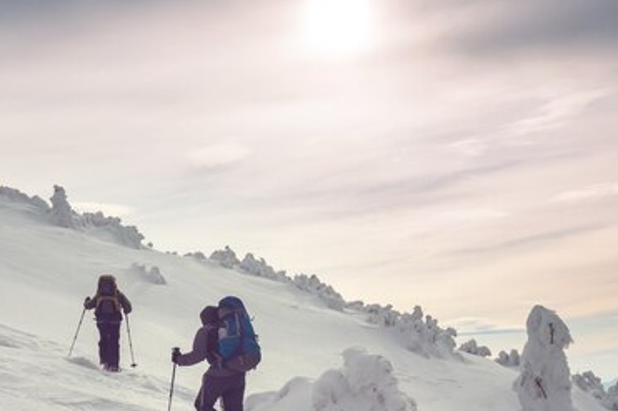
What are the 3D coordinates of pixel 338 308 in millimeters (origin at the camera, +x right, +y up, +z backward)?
(2111, -7513, -47969)

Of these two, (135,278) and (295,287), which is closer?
(135,278)

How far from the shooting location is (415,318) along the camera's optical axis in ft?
138

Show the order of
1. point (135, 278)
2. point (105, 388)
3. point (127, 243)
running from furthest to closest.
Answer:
point (127, 243), point (135, 278), point (105, 388)

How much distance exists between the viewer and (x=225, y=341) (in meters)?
9.24

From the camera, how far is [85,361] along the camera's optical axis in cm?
1480

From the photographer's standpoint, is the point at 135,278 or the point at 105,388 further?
the point at 135,278

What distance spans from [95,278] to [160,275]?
4.05m

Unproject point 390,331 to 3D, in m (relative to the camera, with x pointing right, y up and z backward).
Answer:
(5.03, -7.95, -41.72)

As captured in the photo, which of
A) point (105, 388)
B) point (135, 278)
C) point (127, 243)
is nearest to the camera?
point (105, 388)

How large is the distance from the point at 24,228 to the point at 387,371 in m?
31.1

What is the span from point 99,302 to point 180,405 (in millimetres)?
3578

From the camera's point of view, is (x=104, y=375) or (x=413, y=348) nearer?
(x=104, y=375)

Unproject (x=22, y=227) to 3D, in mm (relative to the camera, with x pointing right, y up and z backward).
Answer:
(-18172, -1381, -40255)

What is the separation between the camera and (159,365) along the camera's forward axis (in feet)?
76.6

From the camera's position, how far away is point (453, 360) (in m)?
40.2

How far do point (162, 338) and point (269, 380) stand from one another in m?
4.99

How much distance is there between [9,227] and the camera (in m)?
38.9

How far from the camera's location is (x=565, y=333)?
11506mm

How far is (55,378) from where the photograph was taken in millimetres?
11698

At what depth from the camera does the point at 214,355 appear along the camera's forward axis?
9.28 meters

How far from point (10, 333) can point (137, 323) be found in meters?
12.9

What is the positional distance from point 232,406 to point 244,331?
1.11 metres
